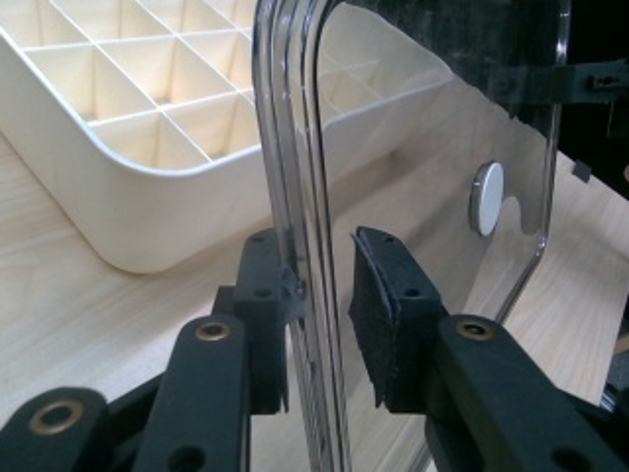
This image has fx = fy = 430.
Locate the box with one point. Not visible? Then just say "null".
(x=61, y=128)
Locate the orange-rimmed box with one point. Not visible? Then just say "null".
null
